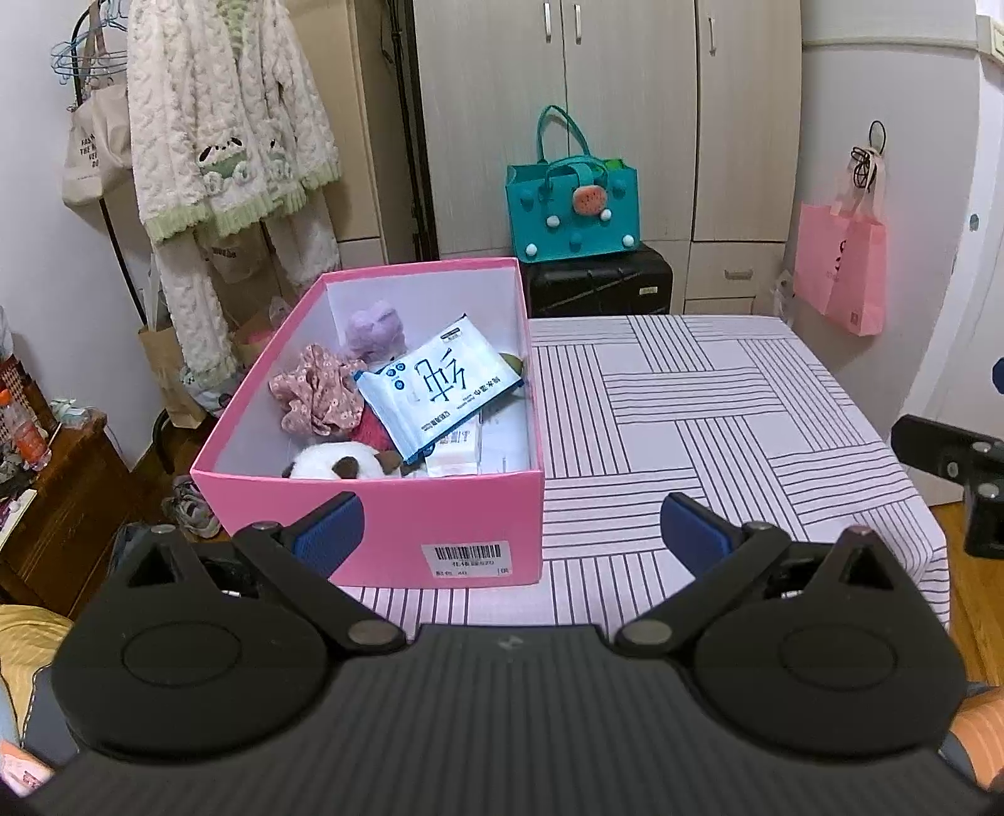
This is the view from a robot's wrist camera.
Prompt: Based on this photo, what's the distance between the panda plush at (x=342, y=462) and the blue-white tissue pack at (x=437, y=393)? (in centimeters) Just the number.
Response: 11.4

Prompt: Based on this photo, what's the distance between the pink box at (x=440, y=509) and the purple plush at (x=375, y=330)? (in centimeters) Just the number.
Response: 20.8

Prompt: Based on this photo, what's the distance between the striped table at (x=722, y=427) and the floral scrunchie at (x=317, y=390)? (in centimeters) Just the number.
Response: 34.0

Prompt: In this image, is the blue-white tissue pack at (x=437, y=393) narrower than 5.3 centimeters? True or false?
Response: false

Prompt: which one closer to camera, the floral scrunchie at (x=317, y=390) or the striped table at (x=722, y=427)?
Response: floral scrunchie

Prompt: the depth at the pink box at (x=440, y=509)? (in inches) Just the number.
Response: 8.8

